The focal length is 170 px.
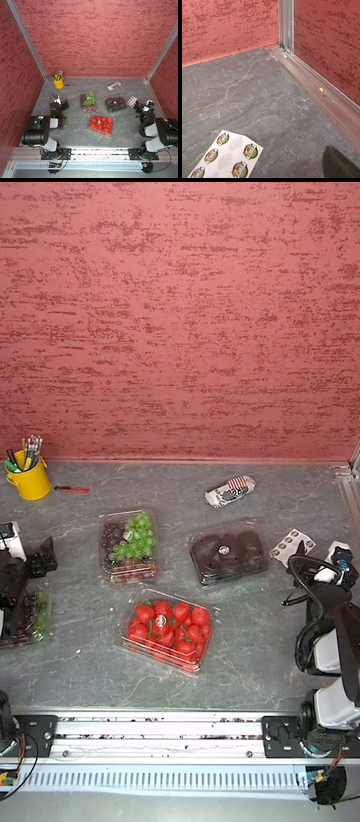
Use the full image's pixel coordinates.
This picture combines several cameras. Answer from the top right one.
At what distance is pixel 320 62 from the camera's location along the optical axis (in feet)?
1.533

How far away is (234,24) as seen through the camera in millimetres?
481

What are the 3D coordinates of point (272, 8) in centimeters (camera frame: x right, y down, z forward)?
(0.5, -22.8, 50.7)

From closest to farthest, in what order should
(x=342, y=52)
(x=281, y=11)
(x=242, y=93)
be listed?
(x=242, y=93) < (x=342, y=52) < (x=281, y=11)

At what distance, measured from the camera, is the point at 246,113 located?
315mm

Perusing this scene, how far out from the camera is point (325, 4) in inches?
15.01

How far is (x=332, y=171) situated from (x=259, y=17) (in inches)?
18.59

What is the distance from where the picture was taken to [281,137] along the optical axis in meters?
0.277

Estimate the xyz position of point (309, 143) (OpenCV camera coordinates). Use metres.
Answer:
(0.049, 0.069, 0.270)

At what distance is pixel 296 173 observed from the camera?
0.238 meters

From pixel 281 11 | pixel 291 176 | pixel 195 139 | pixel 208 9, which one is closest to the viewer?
pixel 291 176

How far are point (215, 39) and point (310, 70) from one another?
0.280 m

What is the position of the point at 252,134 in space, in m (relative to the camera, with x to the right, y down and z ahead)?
(-0.032, 0.064, 0.281)

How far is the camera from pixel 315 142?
0.892 feet

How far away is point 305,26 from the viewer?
47.6 cm

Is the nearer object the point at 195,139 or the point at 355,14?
the point at 195,139

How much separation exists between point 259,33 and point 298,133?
0.343m

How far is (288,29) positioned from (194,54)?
0.297 m

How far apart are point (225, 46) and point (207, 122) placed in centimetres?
27.2

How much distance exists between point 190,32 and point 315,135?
38.6cm

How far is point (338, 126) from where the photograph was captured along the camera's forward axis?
0.972ft

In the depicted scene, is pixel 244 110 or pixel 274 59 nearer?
pixel 244 110
